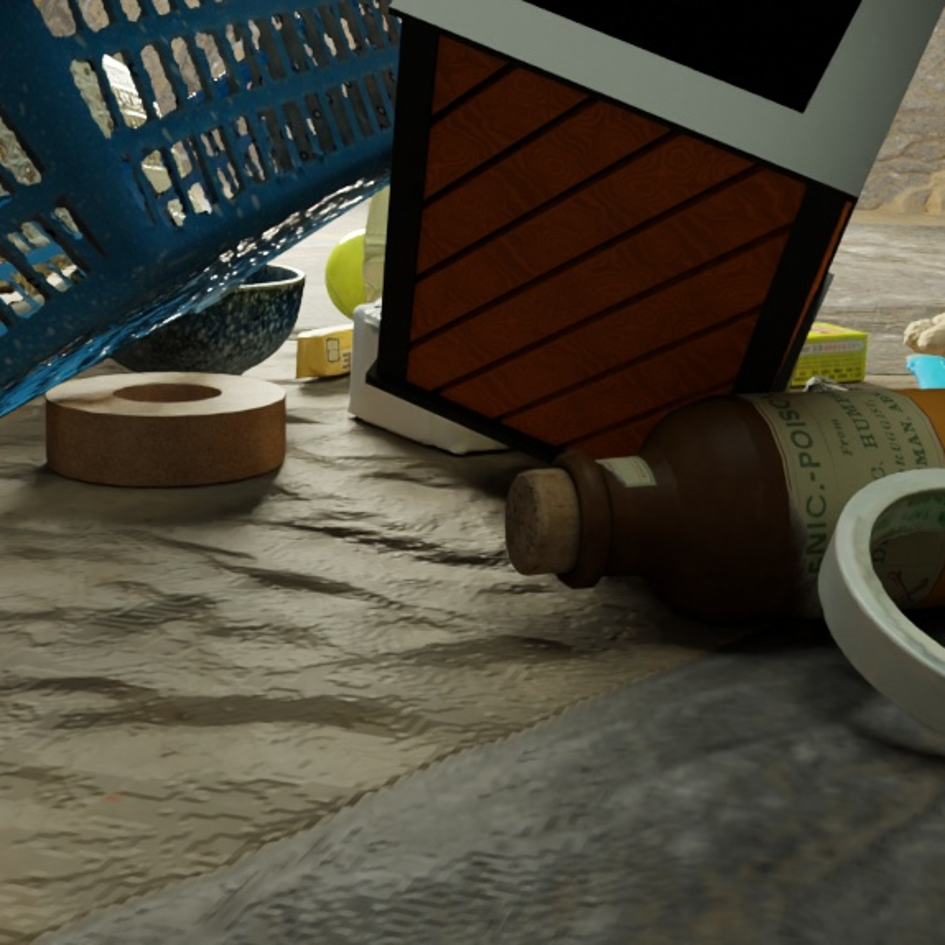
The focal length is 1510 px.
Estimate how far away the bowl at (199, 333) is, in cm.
76.3
